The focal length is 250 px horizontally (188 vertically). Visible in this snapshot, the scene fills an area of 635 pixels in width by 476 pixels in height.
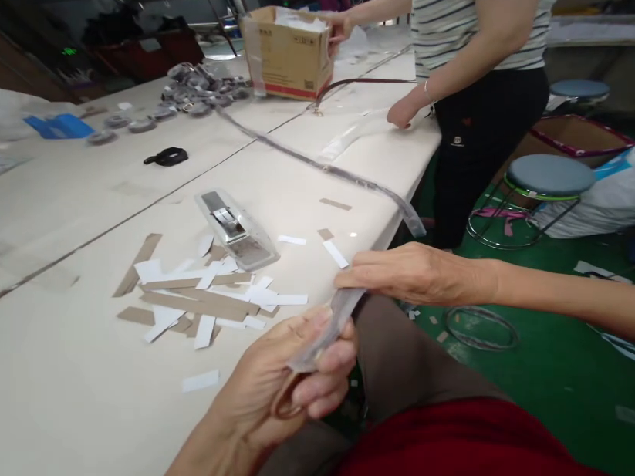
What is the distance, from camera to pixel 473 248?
115.5 cm

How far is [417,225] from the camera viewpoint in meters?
0.56

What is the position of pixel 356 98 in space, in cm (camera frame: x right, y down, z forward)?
(15.8, -74.7, 95.9)

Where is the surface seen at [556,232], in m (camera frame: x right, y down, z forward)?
(1.214, -0.039, 1.114)

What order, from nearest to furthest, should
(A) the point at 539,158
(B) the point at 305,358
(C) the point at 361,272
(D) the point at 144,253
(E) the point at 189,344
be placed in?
(B) the point at 305,358 → (C) the point at 361,272 → (E) the point at 189,344 → (D) the point at 144,253 → (A) the point at 539,158

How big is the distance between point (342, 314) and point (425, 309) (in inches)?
40.80

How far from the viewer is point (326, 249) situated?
0.47 m

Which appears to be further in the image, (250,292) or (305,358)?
(250,292)

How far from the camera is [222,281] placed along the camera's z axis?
18.54 inches

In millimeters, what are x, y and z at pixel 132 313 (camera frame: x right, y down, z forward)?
(-302, 166, 463)

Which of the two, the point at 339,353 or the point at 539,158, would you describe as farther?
the point at 539,158

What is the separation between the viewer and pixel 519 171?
84.6 cm

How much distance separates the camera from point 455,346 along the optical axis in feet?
3.10

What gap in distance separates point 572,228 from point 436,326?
921 millimetres

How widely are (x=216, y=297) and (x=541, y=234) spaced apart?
1510 mm

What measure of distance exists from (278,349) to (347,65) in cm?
164.3

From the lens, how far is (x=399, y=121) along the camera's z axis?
640mm

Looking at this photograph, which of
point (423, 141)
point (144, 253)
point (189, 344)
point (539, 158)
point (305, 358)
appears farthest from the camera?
point (539, 158)

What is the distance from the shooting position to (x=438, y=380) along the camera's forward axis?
0.37 metres

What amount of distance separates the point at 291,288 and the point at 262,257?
3.52 inches

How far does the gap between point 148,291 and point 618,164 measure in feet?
5.25

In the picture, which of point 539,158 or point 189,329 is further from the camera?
point 539,158

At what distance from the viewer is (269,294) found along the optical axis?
431mm
